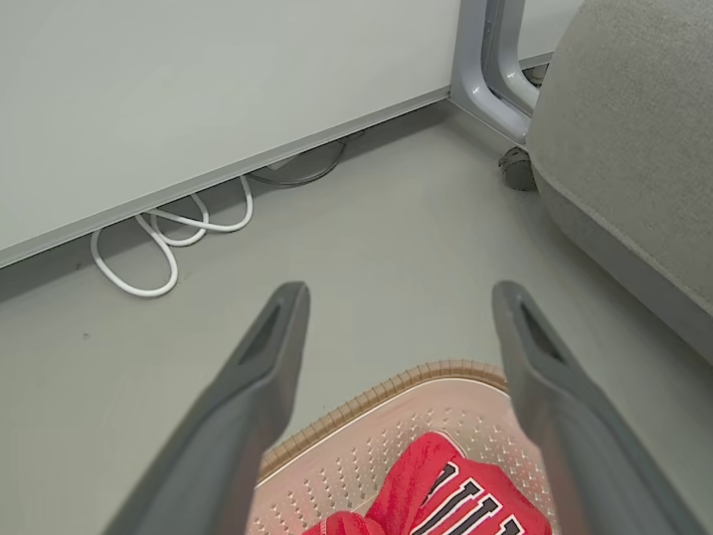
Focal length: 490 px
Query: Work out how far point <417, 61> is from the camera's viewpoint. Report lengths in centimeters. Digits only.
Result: 64
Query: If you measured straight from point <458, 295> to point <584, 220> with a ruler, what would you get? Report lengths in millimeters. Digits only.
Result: 162
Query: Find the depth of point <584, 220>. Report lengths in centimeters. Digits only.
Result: 49
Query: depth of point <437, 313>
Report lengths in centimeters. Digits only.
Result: 55
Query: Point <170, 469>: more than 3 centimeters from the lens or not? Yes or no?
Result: yes
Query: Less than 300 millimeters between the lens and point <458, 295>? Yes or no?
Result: no
